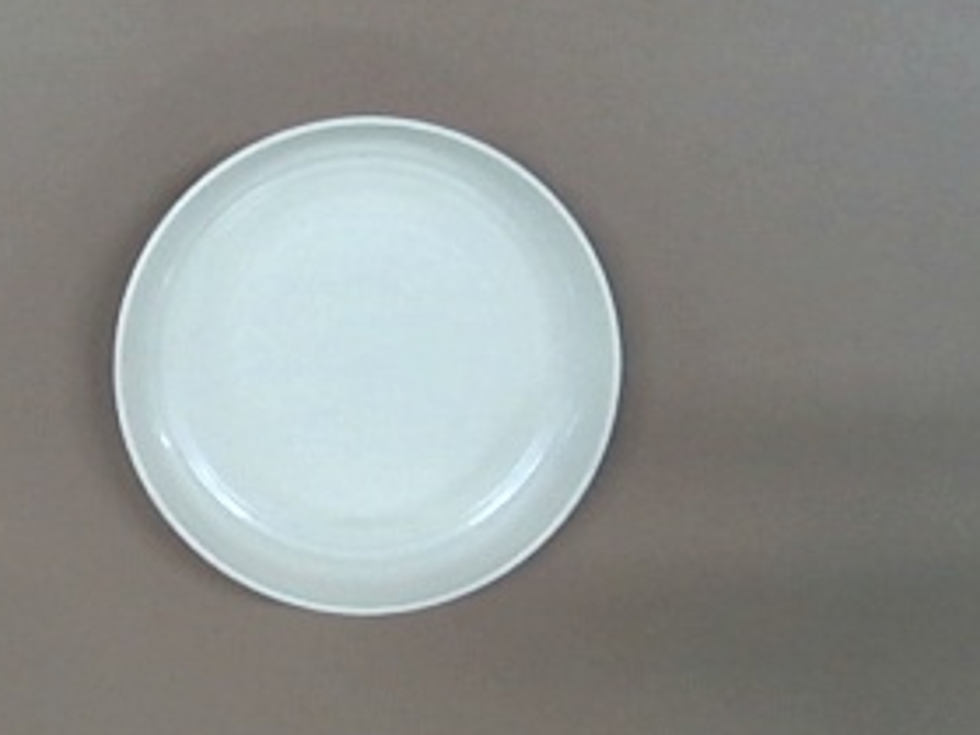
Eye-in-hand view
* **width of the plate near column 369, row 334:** 19.8 cm
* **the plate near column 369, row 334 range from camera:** 54.9 cm
